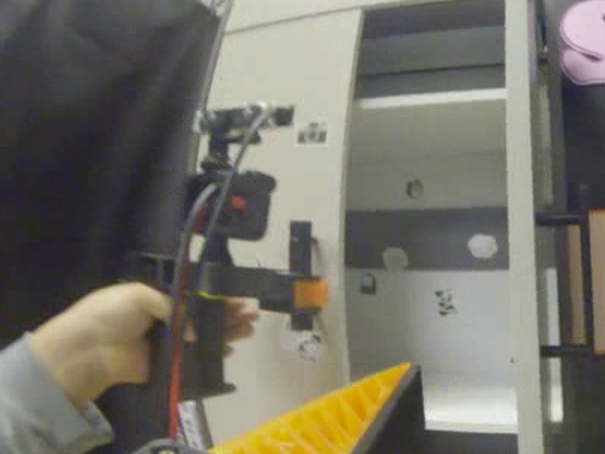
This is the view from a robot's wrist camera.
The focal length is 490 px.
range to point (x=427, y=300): 85.0 centimeters
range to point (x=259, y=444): 11.8 centimeters
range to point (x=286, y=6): 62.7 centimeters
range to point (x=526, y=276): 25.4 centimeters
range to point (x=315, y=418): 13.0 centimeters
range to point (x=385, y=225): 90.1 centimeters
